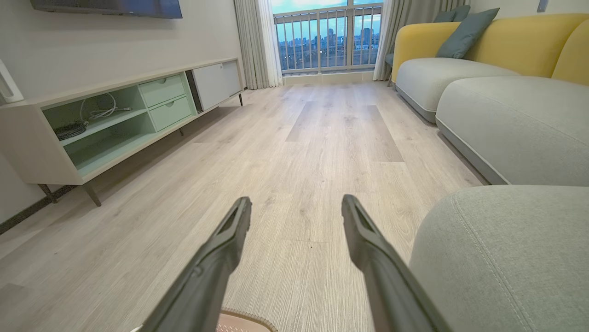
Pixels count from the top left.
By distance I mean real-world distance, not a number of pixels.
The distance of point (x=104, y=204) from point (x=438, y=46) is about 316.2 centimetres.
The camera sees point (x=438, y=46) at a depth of 240.0 centimetres.
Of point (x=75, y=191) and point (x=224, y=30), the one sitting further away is point (x=224, y=30).
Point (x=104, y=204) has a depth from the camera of 114.8 centimetres.
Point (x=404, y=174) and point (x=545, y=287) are 94.5 centimetres apart.
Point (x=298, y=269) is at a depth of 71.9 centimetres.
